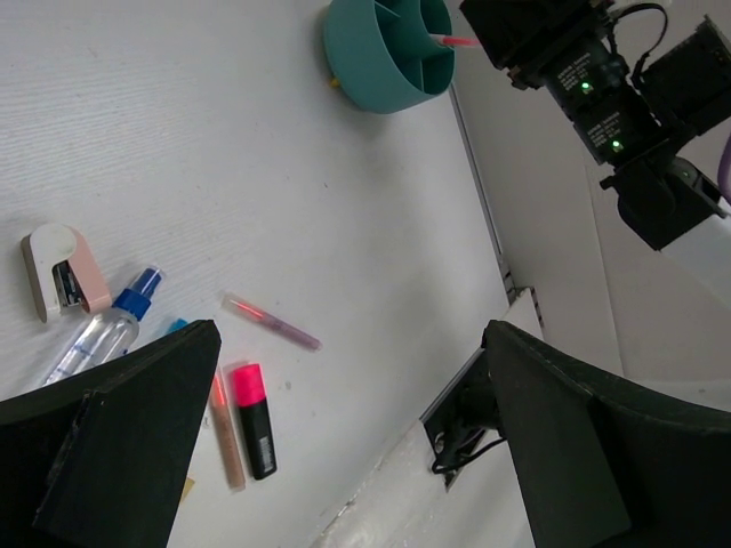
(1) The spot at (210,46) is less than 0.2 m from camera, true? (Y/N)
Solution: N.
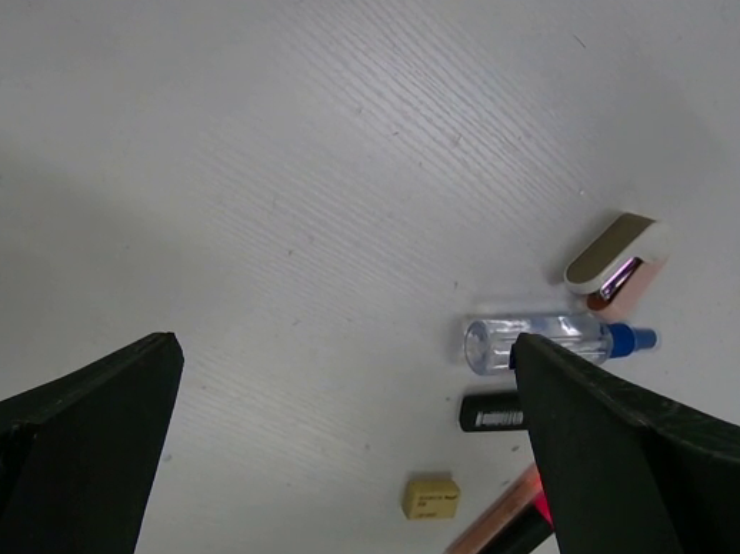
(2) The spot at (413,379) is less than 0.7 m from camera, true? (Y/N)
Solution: Y.
